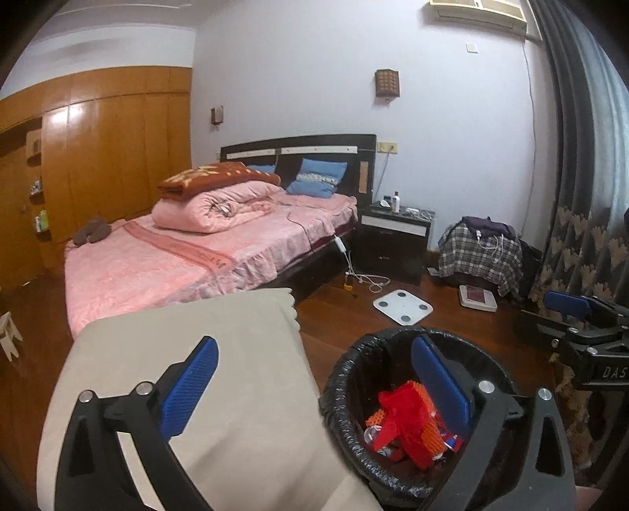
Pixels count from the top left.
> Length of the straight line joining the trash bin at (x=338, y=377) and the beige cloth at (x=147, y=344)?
39.0 centimetres
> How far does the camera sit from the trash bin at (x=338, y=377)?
32.4 centimetres
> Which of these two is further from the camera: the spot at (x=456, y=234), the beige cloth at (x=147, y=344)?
the spot at (x=456, y=234)
